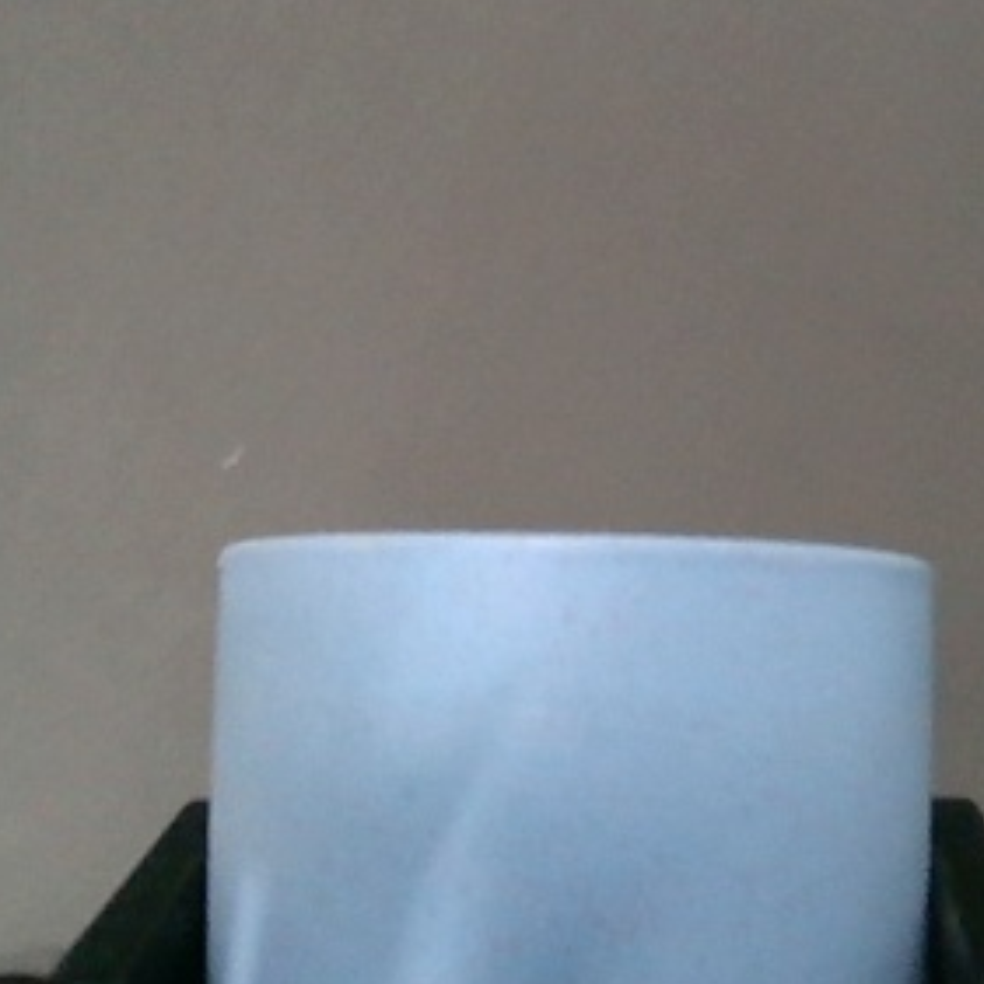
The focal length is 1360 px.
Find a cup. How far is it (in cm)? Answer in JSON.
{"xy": [569, 859], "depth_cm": 10.3}
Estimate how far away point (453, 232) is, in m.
0.52
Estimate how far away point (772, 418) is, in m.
0.54
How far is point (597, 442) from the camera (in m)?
0.54
